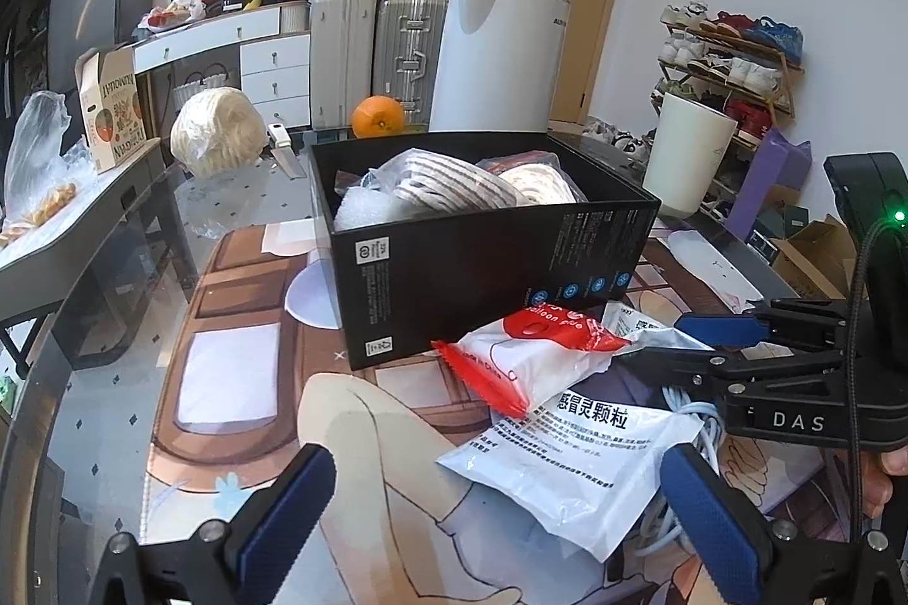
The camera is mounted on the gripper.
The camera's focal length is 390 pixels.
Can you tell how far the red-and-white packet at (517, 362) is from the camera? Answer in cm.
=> 14.9 centimetres
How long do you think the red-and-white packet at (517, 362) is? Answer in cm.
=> 6.4 centimetres
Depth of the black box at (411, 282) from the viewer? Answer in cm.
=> 15.6 centimetres
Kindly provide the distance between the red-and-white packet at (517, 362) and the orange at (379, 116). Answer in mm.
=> 359 millimetres
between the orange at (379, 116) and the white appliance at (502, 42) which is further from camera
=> the orange
